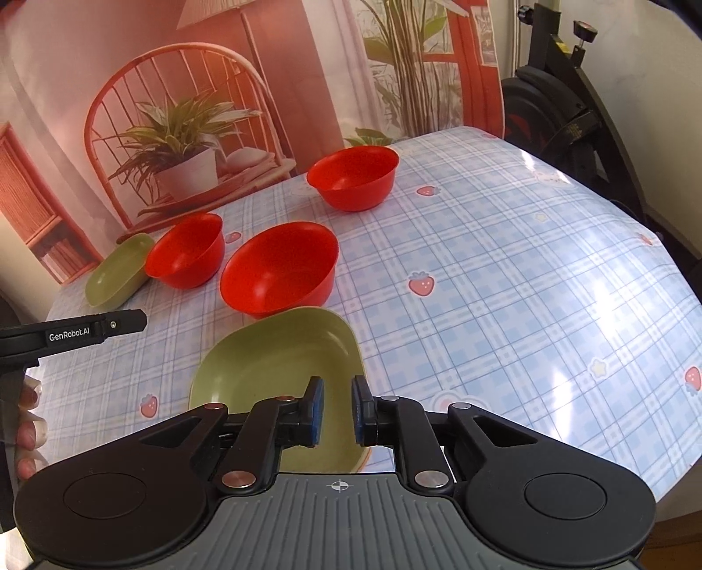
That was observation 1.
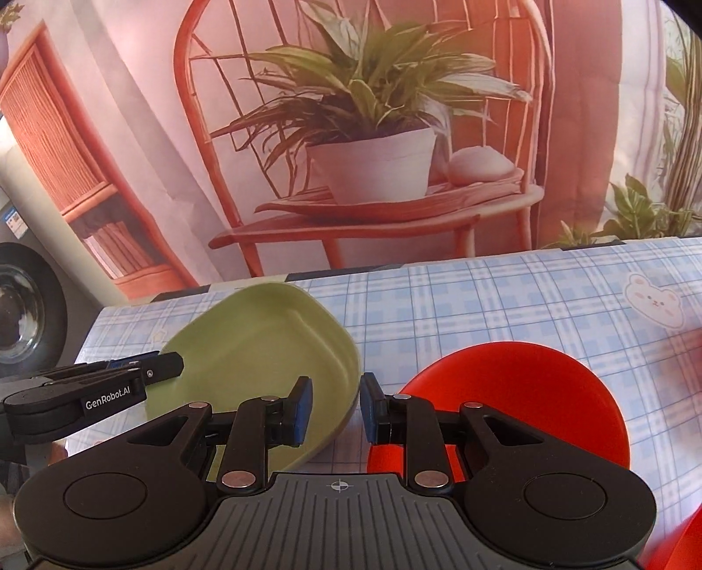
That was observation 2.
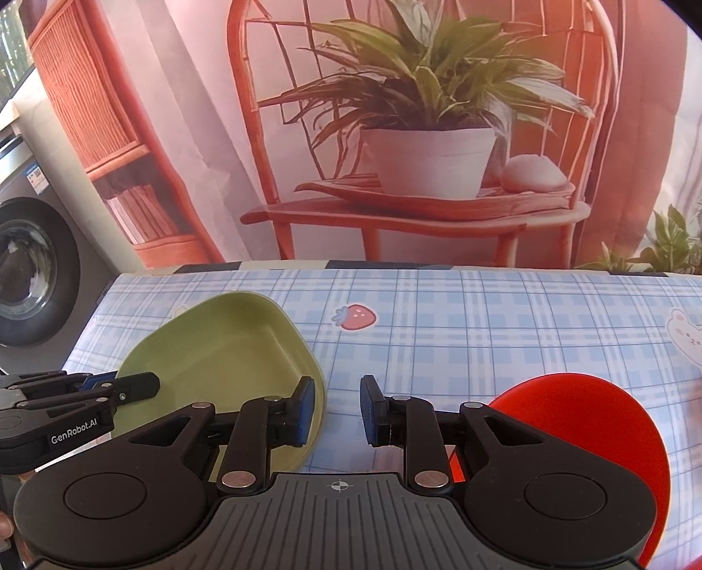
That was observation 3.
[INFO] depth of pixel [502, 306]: 0.212 m
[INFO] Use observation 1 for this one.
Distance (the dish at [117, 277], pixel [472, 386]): 0.536 m
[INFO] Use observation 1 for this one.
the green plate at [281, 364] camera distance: 0.264 m
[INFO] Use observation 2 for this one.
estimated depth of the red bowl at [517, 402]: 0.139 m
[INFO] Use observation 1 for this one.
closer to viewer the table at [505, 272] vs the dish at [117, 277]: The table
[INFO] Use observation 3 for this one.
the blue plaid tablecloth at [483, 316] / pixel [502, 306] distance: 0.018 m
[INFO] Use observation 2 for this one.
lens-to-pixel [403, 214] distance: 0.380 m
